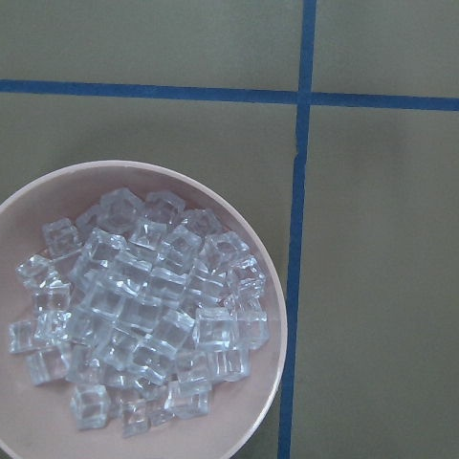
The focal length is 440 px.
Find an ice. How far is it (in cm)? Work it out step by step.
Location: (91, 401)
Endpoints: (90, 384), (90, 427)
Span in the image = 427 - 384 = 43 px
Physical span ≈ 2.9 cm
Depth = focal length · physical span / span in the image = 440 · 2.9 / 43 = 29.7 cm
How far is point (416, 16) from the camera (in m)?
0.341
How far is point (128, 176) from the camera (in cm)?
27.8
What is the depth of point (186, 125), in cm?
35.0
